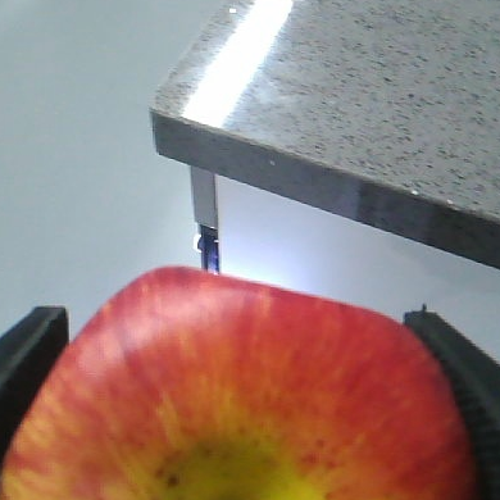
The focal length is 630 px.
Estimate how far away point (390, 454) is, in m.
0.08
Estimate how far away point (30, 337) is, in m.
0.10
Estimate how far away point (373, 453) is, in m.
0.08
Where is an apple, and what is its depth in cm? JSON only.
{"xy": [212, 399], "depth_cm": 8.3}
